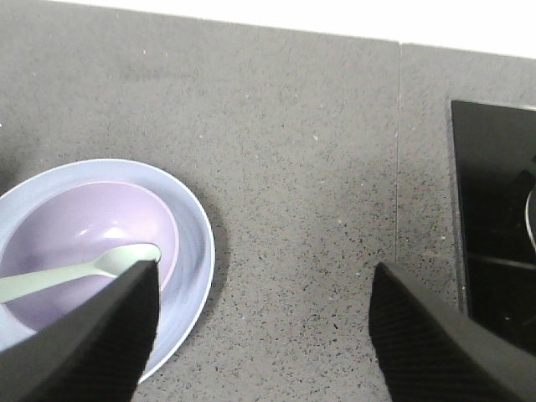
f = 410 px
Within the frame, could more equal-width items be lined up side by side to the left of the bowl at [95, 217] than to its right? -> no
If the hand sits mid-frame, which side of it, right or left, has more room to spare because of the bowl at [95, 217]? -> right
